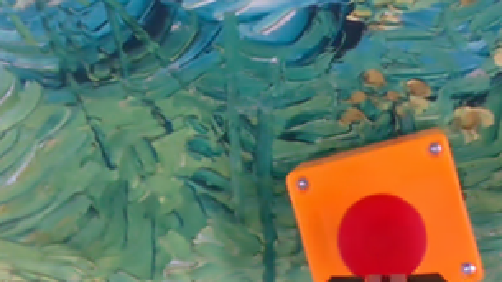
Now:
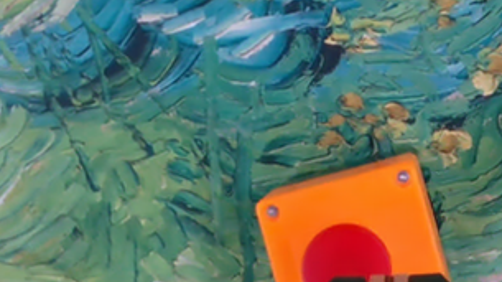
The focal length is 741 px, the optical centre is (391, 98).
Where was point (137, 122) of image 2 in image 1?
[156, 98]
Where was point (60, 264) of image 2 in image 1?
[74, 243]
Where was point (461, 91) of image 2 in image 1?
[483, 68]
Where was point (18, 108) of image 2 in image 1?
[33, 83]
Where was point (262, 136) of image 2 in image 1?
[283, 112]
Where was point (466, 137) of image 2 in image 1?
[488, 114]
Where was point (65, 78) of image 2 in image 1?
[81, 53]
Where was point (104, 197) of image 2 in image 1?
[121, 174]
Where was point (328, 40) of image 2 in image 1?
[350, 16]
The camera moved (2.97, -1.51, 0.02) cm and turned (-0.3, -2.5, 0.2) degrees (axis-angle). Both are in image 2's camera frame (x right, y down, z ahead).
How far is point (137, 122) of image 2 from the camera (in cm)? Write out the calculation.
In image 1: (156, 98)
Lens distortion: small
Without the rotation = (156, 98) rotated by (0.3, 2.5, -0.2) degrees = (191, 95)
Parallax in x = 191 − 137 = 54 px
Pixels from centre = 191 − 391 = -200 px
Depth = (focal length × move right − pixels from centre × move ahead) ÷ parallax = (741 × 2.97 − (-200) × 0.02) ÷ 54 = (2200.77 − (-4)) ÷ 54 = 2204.77 ÷ 54 = 40.8 cm
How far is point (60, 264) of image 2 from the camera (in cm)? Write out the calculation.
In image 1: (74, 243)
Lens distortion: small
Without the rotation = (74, 243) rotated by (0.3, 2.5, -0.2) degrees = (112, 238)
Parallax in x = 112 − 60 = 52 px
Pixels from centre = 112 − 391 = -279 px
Depth = (focal length × move right − pixels from centre × move ahead) ÷ parallax = (741 × 2.97 − (-279) × 0.02) ÷ 52 = (2200.77 − (-5.58)) ÷ 52 = 2206.35 ÷ 52 = 42.4 cm
